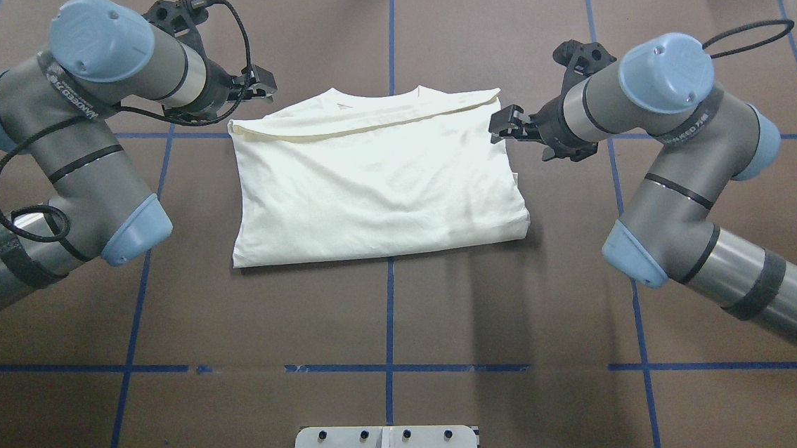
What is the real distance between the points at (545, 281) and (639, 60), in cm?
42.4
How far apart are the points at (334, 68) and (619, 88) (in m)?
0.582
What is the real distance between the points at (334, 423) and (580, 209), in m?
0.531
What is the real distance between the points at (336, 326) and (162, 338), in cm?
27.0
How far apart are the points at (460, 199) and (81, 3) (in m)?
0.586
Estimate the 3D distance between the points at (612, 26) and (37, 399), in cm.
118.7
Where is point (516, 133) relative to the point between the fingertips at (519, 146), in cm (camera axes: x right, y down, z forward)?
-2.1, -1.2, -7.3
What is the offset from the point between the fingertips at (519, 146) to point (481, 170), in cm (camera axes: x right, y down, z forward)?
-4.9, 3.5, 7.3
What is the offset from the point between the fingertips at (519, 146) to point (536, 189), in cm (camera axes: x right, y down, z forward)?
5.0, 6.7, 8.6
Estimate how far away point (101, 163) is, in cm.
49.1
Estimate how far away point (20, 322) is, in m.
0.769
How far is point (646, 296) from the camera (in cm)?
79.6
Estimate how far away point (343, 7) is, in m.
0.999
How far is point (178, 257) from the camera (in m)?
0.816
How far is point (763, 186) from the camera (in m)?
0.866
